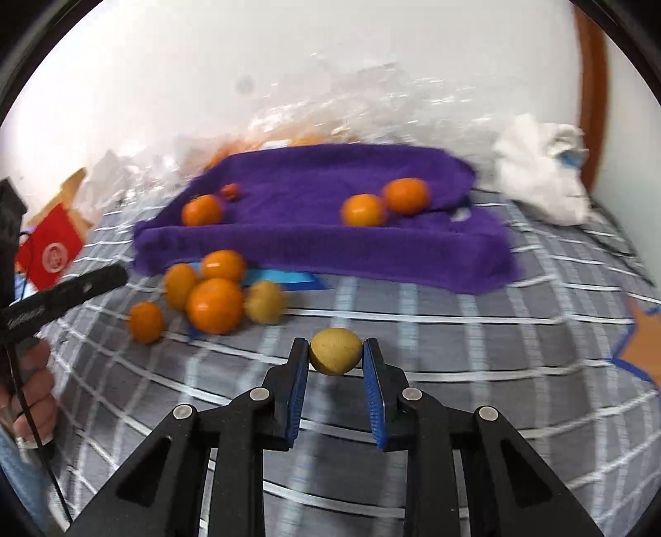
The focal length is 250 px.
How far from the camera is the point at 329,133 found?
380mm

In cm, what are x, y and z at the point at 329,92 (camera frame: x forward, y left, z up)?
(35.5, 1.0, 32.9)

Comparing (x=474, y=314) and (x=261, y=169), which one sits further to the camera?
(x=261, y=169)

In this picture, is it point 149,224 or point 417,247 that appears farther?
point 149,224

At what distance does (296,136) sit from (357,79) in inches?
5.96

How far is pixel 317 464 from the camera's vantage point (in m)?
0.098

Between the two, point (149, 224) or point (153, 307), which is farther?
point (149, 224)

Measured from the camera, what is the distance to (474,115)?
0.997 feet

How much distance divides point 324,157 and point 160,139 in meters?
0.496

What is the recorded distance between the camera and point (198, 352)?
5.84 inches

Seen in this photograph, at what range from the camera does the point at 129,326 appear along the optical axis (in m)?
0.144

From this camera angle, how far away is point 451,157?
0.852 ft

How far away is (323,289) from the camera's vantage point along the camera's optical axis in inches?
7.09

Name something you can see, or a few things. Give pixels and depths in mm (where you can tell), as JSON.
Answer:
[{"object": "small yellow fruit", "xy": [336, 350], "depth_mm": 105}, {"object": "purple towel-covered tray", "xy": [322, 248], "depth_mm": 177}, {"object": "white crumpled cloth", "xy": [545, 169]}, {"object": "red packet", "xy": [52, 252]}]

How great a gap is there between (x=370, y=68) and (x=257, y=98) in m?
0.227

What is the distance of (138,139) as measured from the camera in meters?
0.458

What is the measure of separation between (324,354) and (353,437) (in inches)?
1.84

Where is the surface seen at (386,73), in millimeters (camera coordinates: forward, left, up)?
(326, -88, 360)
